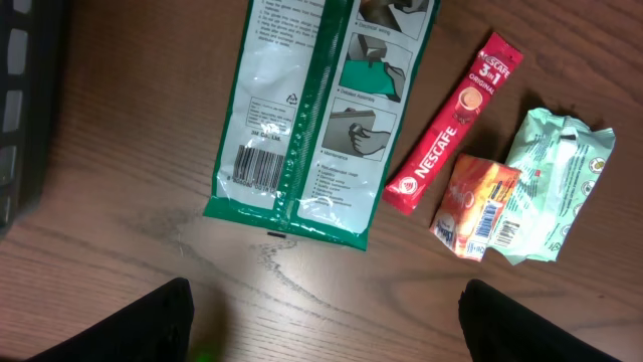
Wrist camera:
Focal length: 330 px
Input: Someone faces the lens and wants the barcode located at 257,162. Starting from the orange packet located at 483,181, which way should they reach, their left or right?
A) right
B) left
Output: A
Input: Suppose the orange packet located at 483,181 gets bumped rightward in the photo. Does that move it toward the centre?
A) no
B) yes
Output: A
